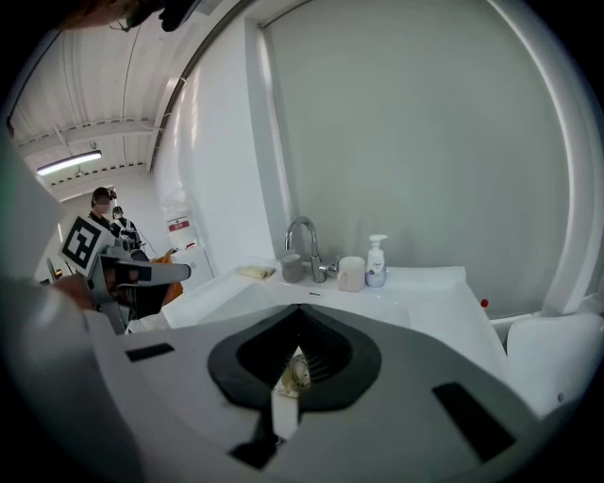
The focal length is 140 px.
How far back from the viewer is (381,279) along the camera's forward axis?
1.321 feet

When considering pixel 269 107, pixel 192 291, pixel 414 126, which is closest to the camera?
pixel 414 126

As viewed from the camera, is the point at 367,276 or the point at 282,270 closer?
the point at 367,276

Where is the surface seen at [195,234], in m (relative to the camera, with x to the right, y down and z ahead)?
(-1.035, -0.023, 1.212)

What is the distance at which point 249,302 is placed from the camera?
569 mm

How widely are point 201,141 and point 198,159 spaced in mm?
140

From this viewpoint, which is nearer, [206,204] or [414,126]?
[414,126]

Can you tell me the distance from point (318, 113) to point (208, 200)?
3.006 ft

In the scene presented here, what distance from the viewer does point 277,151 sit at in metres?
0.688

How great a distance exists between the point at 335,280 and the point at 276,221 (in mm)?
407

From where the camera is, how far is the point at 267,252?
0.721 m

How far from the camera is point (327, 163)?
59.2 centimetres

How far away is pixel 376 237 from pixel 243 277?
613mm

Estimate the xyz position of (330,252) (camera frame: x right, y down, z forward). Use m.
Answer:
(0.147, 0.078, 0.697)

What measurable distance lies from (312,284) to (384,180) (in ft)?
1.614

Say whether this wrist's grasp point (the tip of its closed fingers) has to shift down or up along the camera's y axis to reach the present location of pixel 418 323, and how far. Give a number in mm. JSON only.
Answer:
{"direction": "down", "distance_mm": 163}

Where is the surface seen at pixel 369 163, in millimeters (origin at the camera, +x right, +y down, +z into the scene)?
(275, -295, 505)

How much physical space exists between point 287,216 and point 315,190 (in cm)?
21.6

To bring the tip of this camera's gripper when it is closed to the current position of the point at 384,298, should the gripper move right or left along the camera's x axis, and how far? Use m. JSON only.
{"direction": "right", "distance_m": 0.260}

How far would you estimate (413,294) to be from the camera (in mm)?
358

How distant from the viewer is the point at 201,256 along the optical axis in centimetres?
122.1

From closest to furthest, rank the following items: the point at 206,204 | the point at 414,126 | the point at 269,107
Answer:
the point at 414,126 < the point at 269,107 < the point at 206,204

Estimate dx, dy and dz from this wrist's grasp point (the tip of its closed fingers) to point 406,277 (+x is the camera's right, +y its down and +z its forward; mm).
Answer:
(359, 85, 298)

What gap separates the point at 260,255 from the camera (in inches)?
30.01

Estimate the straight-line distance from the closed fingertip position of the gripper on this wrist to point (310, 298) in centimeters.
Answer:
43.5

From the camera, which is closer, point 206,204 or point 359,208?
point 359,208

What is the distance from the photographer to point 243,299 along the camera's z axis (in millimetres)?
556
